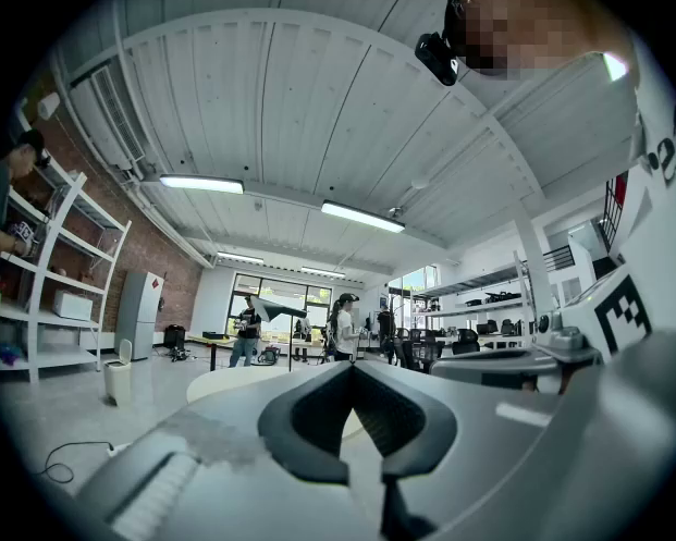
Q: Between pixel <319, 255> and pixel <334, 185>, what's closest to the camera? Return JSON.
A: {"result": "pixel <334, 185>"}
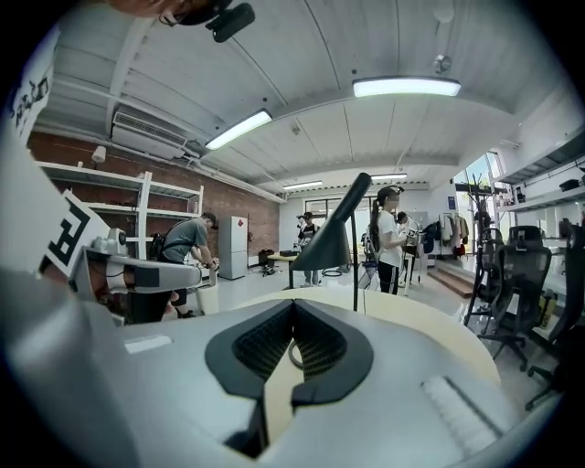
Q: Between pixel <188, 209> and pixel <280, 127>, what's closest to the camera? Return JSON.
A: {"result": "pixel <280, 127>"}
